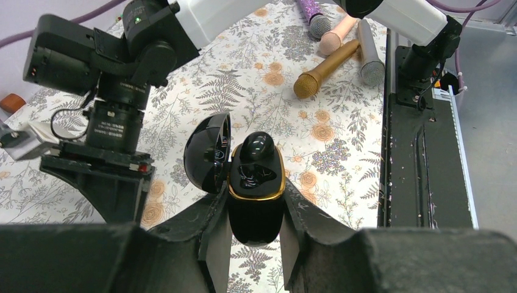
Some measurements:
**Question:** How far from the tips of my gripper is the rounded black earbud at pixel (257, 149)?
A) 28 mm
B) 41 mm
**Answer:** B

